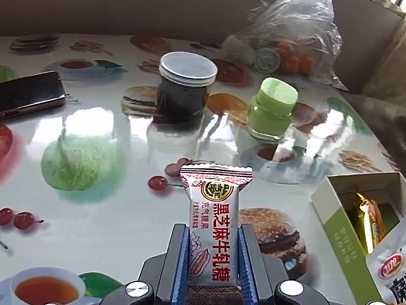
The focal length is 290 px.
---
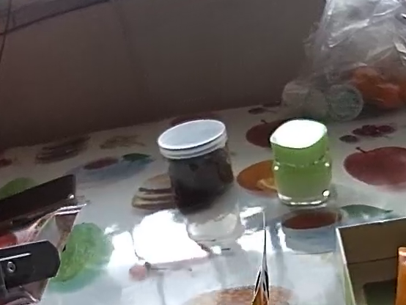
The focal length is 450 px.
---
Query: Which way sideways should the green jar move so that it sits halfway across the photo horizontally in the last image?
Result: left
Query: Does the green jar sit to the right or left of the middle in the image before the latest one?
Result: right
